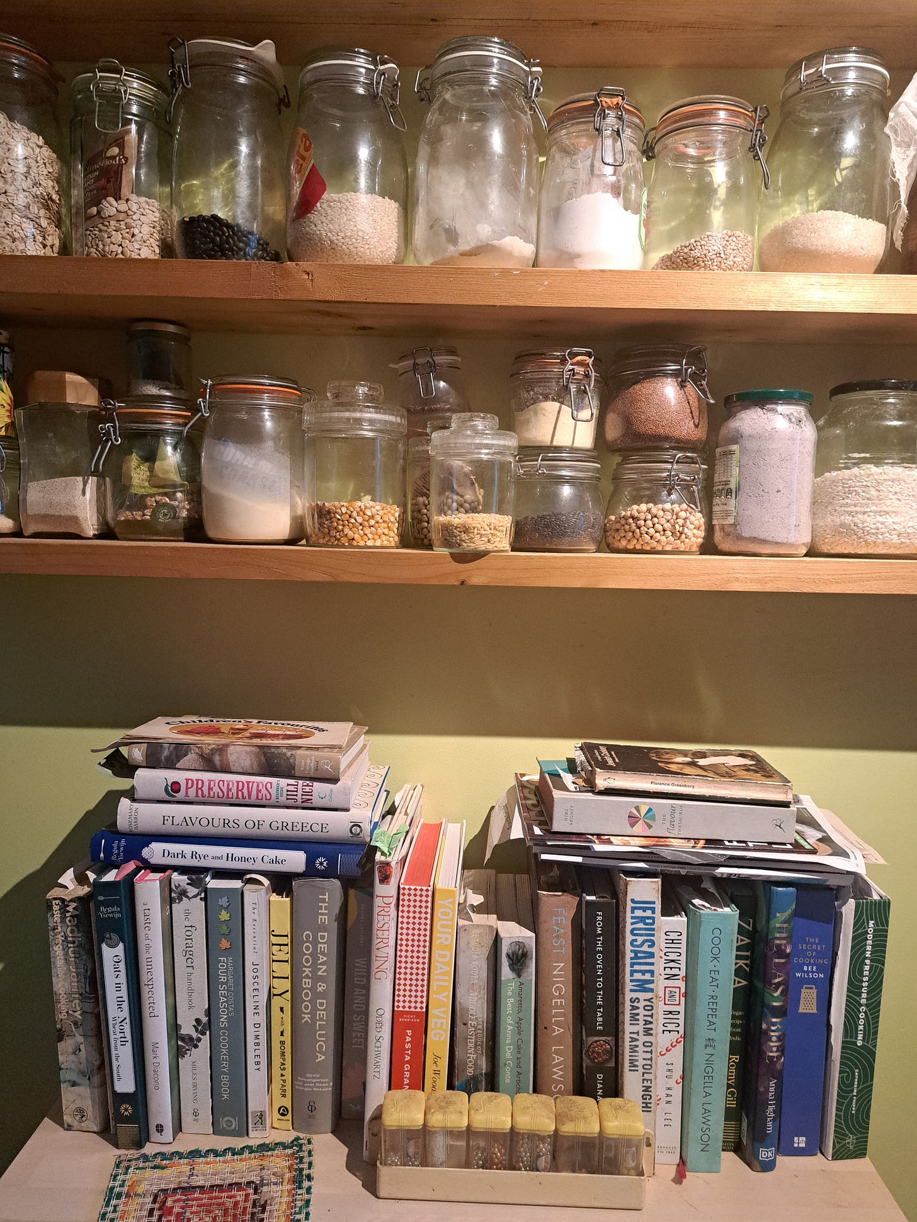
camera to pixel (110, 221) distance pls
Pixel (110, 221) sits about 91.1 centimeters away.

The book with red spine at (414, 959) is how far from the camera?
About 91.7 centimeters from the camera.

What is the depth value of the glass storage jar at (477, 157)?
The camera is 90.7 centimeters from the glass storage jar at (477, 157).

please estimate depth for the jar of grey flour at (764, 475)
I'd estimate 90.1 centimeters.

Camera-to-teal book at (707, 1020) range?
Close to 90.9 centimeters.

